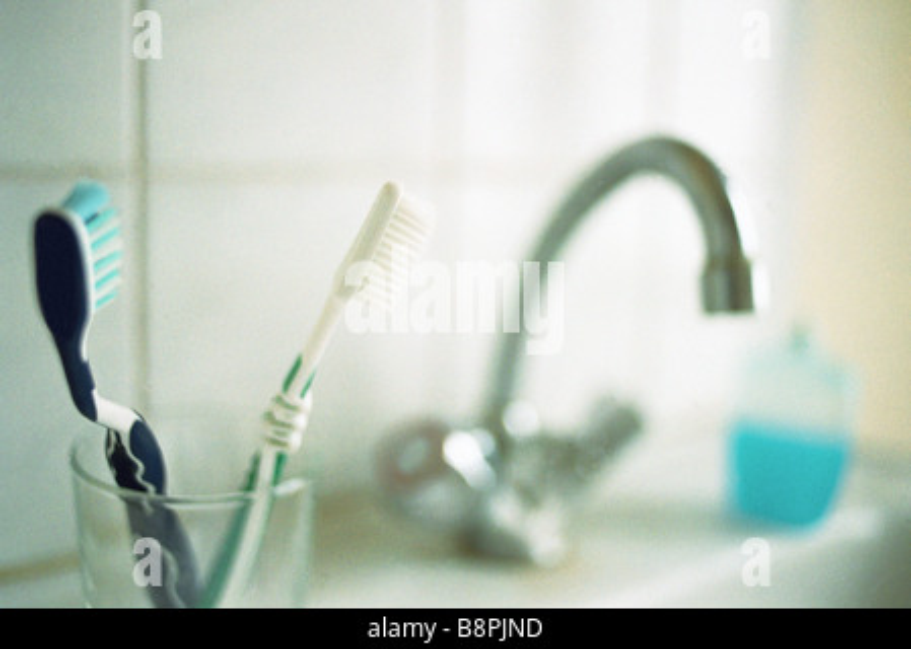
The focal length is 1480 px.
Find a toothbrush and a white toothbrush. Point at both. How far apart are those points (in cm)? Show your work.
Toothbrush: at (67, 323), depth ≈ 49.8 cm
White toothbrush: at (295, 398), depth ≈ 53.0 cm
Offset across the image ≈ 7.8 cm
Depth offset = 53.0 - 49.8 = 3.2 cm
Total distance = √(offset across the image² + depth offset²) = √(7.8² + 3.2²) = 8.4 cm
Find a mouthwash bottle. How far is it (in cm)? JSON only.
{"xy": [790, 433], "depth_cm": 73.3}
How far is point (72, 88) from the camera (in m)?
0.552
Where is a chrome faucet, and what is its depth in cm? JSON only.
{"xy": [510, 441], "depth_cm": 67.5}
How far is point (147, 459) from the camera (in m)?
0.527
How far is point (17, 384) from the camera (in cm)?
56.0
